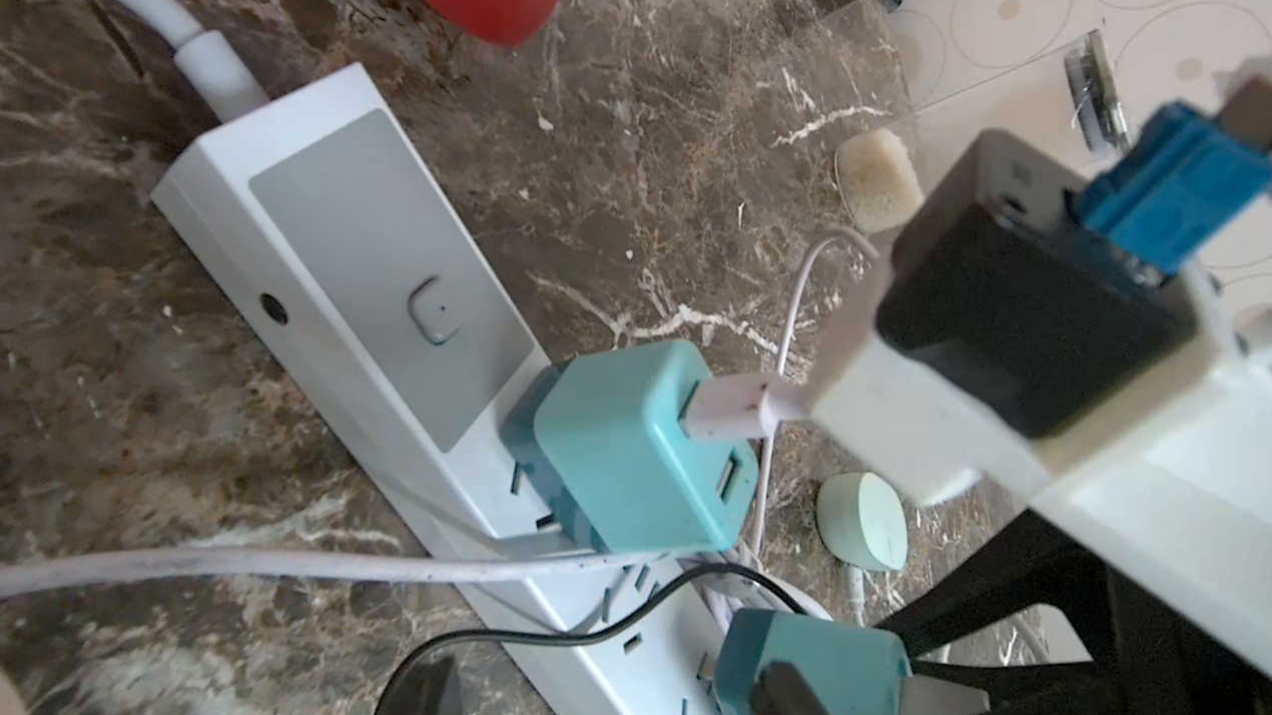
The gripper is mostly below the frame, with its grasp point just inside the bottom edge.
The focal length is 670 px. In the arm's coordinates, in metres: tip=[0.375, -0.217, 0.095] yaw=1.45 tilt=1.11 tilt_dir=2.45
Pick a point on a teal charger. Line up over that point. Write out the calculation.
Teal charger: pixel (658, 490)
Spot straight below the gripper: (322, 666)
Offset right in the image ≈ 0.033 m
Offset up in the image ≈ 0.031 m
Image right, in the arm's axes = (cos(yaw), sin(yaw)) = (cos(1.45), sin(1.45)) = (0.121, 0.993)
Image up, in the arm's axes = (-sin(yaw), cos(yaw)) = (-0.993, 0.121)
Move = offset right · image right + offset up · image up = 0.033 · (0.121, 0.993) + 0.031 · (-0.993, 0.121) = (-0.027, 0.037) m
Target = tip + move = (0.375, -0.217) + (-0.027, 0.037) = (0.348, -0.180) m
Length of the move = √((-0.027)² + 0.037²) = 0.046 m
Lined up before the move (within 0.02 m)? 0.046 ≥ 0.02, so no
